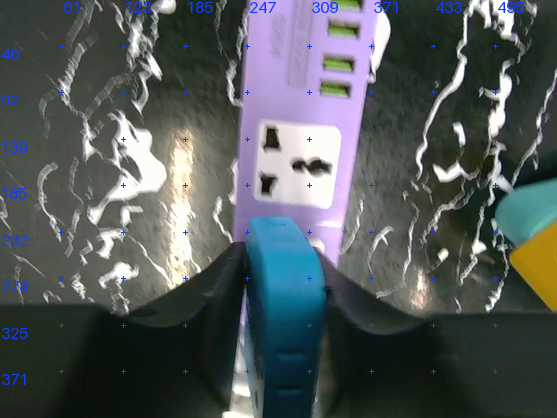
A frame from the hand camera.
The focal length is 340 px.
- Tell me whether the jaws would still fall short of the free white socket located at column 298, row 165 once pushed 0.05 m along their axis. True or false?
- false
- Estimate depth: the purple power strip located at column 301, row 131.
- 0.131 m
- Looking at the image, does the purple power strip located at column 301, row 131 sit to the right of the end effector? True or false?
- true
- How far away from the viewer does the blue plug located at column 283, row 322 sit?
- 0.098 m
